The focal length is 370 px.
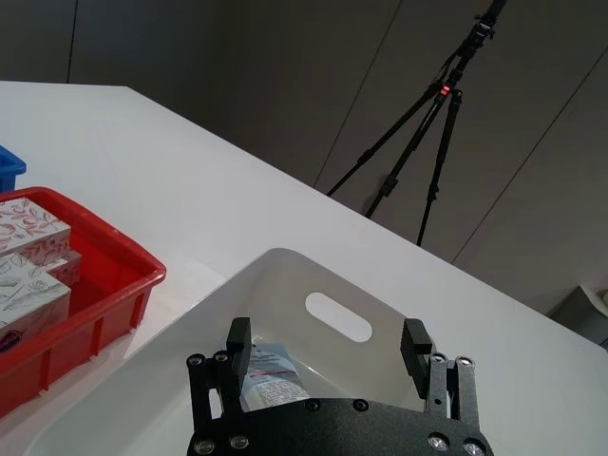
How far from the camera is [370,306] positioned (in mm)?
418

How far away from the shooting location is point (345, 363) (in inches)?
17.40

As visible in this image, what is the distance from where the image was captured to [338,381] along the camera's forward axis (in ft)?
1.453
